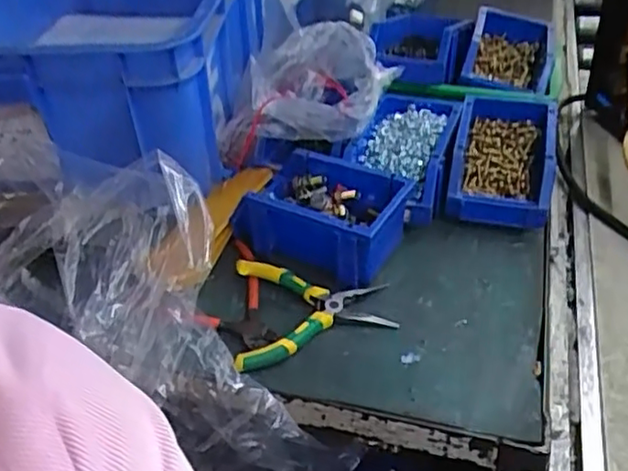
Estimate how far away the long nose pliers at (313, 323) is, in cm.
58.0
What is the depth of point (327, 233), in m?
0.616
